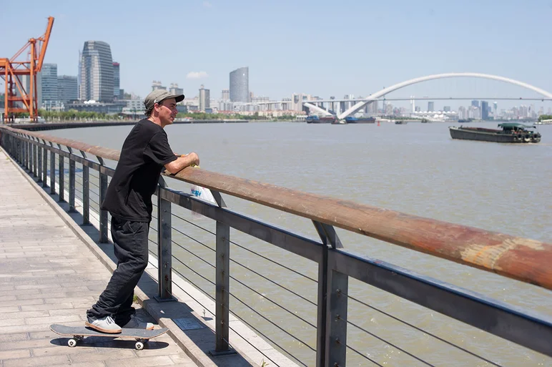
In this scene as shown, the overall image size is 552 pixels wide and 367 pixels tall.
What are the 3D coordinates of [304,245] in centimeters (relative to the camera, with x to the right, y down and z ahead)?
(13, 27, 312)

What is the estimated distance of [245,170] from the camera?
35.5 m

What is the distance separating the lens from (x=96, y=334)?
4379 mm

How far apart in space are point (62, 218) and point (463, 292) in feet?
27.1

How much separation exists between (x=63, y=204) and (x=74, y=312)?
6.03 metres

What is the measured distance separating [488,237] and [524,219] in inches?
751

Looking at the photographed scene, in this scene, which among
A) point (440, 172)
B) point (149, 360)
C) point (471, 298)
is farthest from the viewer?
point (440, 172)

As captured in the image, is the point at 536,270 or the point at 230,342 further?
the point at 230,342

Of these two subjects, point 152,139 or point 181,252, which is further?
point 181,252

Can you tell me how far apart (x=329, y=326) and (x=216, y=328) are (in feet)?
4.49

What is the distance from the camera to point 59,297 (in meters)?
5.54

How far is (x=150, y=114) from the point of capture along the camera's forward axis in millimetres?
4402

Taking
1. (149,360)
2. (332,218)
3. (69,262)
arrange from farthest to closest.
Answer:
(69,262)
(149,360)
(332,218)

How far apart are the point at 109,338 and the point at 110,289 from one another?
38cm

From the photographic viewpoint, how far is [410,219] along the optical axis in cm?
237

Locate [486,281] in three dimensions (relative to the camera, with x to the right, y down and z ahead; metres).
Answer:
(3.25, 1.51, 10.80)

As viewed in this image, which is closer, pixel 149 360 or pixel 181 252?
pixel 149 360

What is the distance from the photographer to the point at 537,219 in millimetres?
20141

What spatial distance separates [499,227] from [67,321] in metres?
15.2

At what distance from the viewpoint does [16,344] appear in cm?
437

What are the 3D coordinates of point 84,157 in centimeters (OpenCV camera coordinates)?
(-229, -32, 837)

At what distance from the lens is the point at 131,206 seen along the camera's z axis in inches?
170

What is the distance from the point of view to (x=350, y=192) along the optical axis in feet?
84.7
